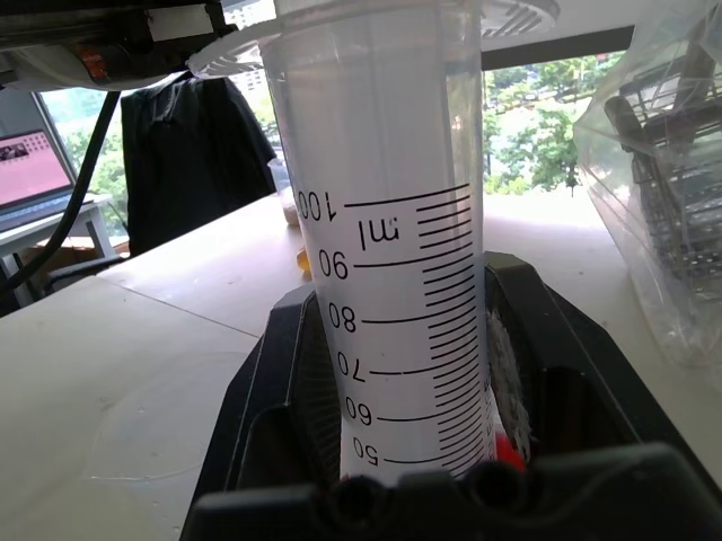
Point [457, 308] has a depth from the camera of eight centimetres.
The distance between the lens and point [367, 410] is nine centimetres.
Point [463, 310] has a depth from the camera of eight centimetres.
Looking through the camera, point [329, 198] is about seven centimetres away.
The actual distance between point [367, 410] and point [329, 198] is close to four centimetres.
